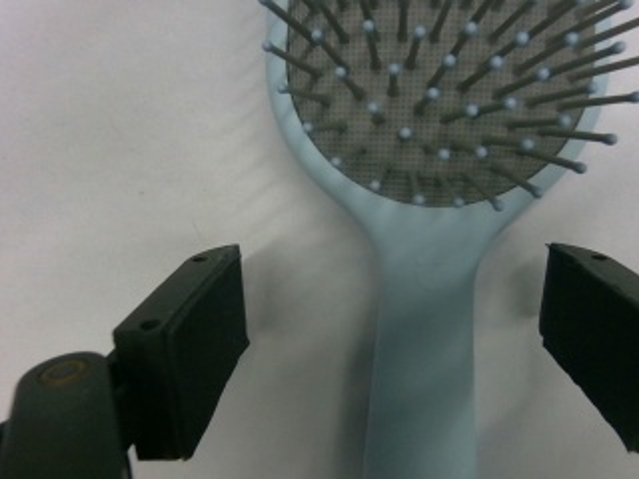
Please give distance of the hairbrush at (426, 300) from pixel (80, 20). A rough figure will do. It's about 11 centimetres.
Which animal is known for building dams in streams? The beaver
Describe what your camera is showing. A light blue hairbrush with ball-tipped bristles lies on a white surface, with its handle between my two black gripper fingers.
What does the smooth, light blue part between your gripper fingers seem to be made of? Plastic
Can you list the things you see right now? A hairbrush, a white surface, black gripper fingers
